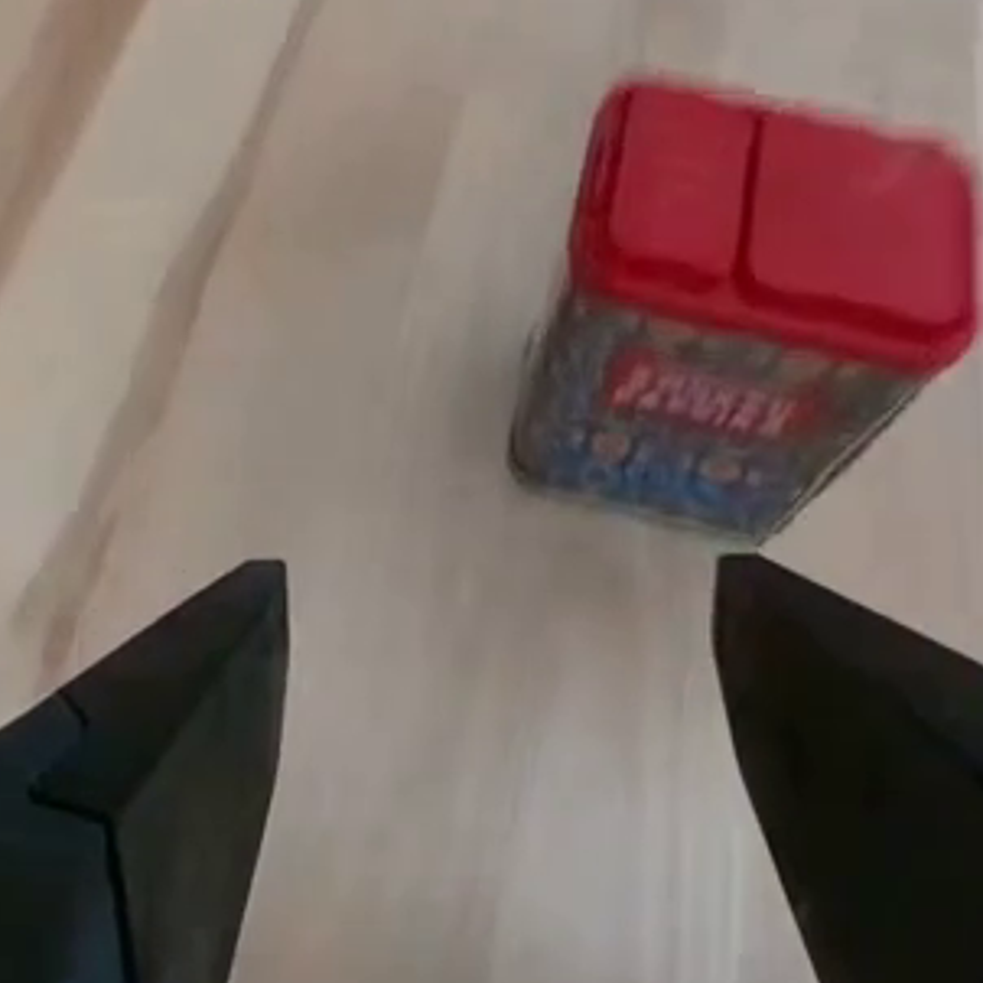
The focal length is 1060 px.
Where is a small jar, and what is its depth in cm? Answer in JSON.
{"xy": [763, 317], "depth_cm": 16.4}
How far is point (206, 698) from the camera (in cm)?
7.8
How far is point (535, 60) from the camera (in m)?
0.294
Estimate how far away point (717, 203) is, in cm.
16.9
